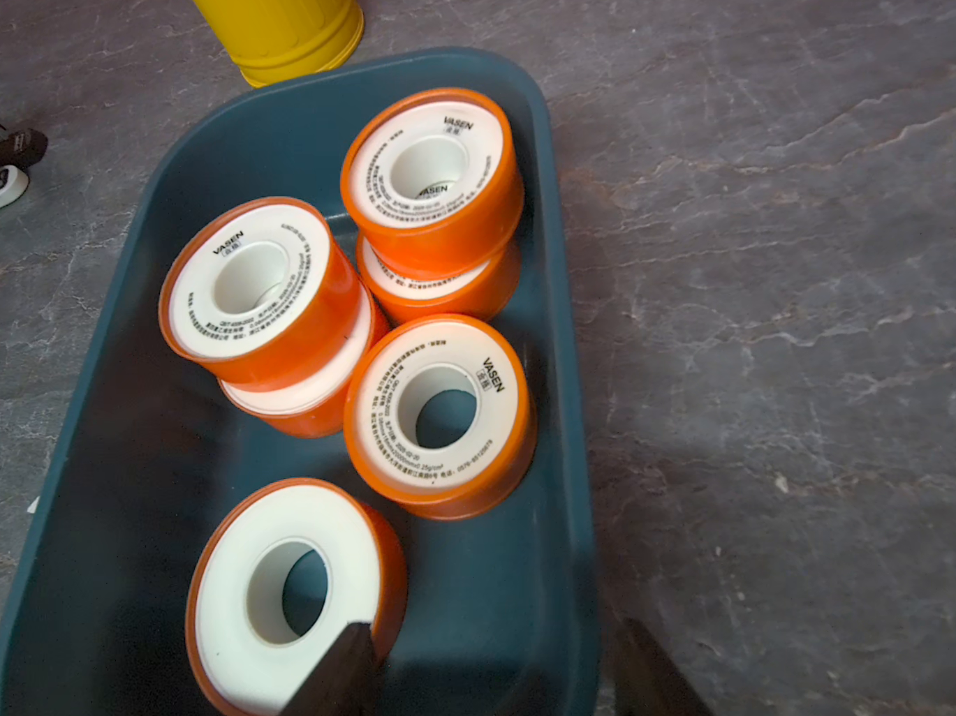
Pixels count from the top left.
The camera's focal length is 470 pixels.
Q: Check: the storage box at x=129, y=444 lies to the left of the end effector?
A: yep
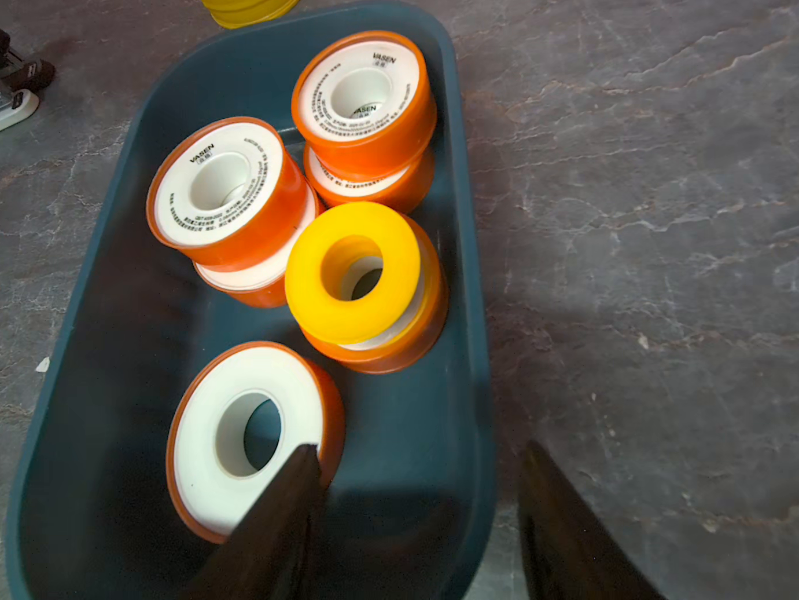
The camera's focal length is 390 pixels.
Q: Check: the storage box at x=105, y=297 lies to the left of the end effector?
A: yep
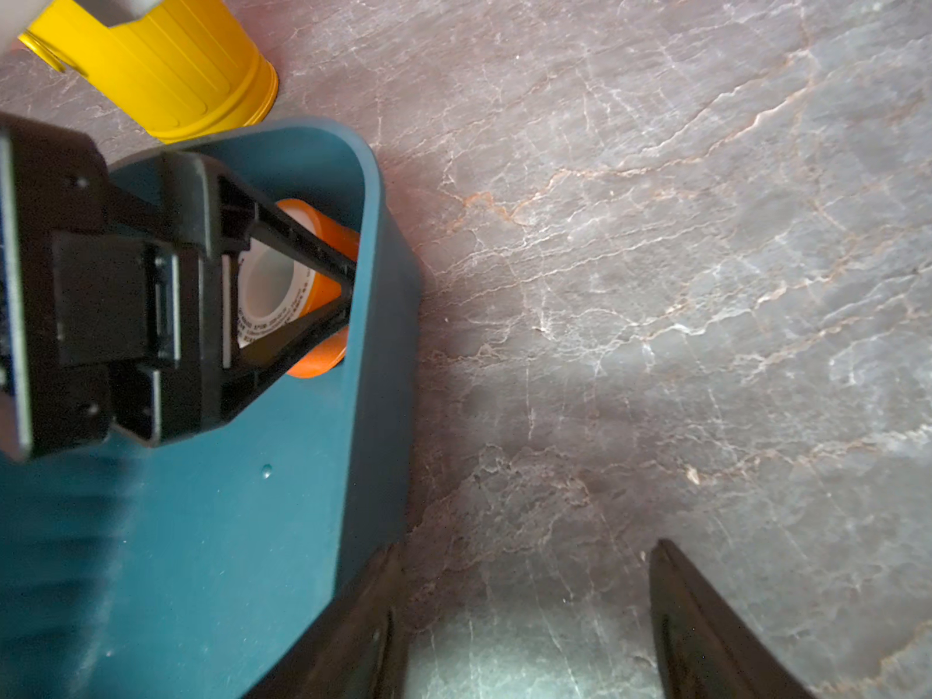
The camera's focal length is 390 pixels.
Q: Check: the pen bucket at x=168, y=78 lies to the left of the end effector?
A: yep
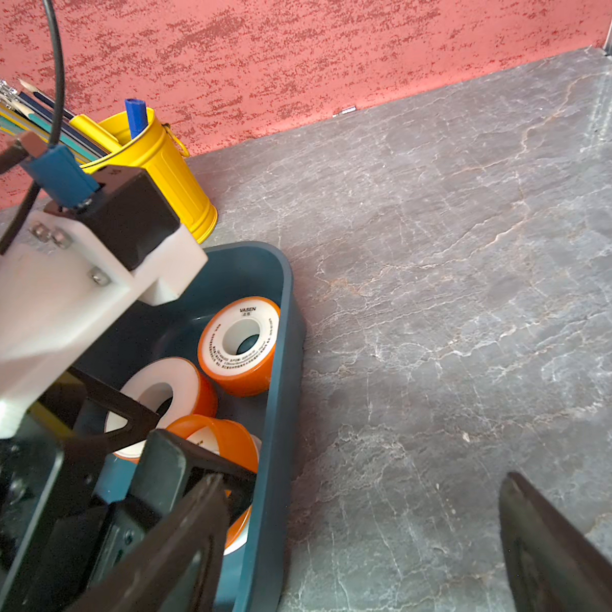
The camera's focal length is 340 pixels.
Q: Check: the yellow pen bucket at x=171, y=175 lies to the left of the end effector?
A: yep
